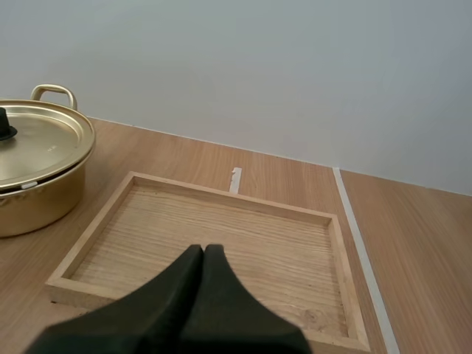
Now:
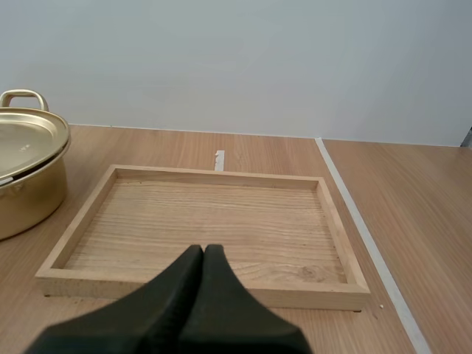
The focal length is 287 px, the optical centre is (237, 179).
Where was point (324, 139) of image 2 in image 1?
[341, 170]
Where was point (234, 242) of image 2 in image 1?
[239, 272]
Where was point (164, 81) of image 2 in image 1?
[193, 91]
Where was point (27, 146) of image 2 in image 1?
[53, 147]
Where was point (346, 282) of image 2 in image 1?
[348, 334]
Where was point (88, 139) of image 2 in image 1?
[110, 136]
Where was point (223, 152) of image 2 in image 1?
[240, 170]
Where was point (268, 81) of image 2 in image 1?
[296, 106]
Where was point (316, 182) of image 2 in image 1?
[329, 219]
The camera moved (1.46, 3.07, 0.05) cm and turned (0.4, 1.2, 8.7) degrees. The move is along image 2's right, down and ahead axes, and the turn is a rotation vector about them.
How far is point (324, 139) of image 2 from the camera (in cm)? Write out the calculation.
In image 1: (341, 170)
Lens distortion: small
With the camera's turn undone = (341, 170) rotated by (-0.4, -1.2, -8.7) degrees = (332, 157)
Disparity in y = 157 - 139 = 18 px
Pixels from centre = 157 - 179 = -22 px
Depth = (focal length * move down - pixels from centre * move ahead) / disparity = (287 * 3.07 - (-22) * 0.05) / 18 = (881.09 - (-1.1)) / 18 = 882.19 / 18 = 49.0 cm
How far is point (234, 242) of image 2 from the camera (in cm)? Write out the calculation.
In image 1: (239, 272)
Lens distortion: small
With the camera's turn undone = (239, 272) rotated by (-0.4, -1.2, -8.7) degrees = (247, 273)
Disparity in y = 273 - 242 = 31 px
Pixels from centre = 273 - 179 = 94 px
Depth = (focal length * move down - pixels from centre * move ahead) / disparity = (287 * 3.07 - 94 * 0.05) / 31 = (881.09 - 4.7) / 31 = 876.39 / 31 = 28.3 cm
